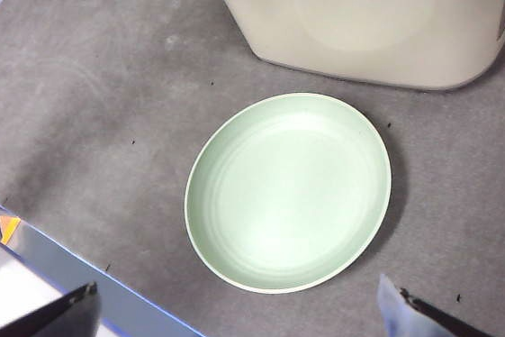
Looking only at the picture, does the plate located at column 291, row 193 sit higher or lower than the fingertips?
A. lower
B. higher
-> B
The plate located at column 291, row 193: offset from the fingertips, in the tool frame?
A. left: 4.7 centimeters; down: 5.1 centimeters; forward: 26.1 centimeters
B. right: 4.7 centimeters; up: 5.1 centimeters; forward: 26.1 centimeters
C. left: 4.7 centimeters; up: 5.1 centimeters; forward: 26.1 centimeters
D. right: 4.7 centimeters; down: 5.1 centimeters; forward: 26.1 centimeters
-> D
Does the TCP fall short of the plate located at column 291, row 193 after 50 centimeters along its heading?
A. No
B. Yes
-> A
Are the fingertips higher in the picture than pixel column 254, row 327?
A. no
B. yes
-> B
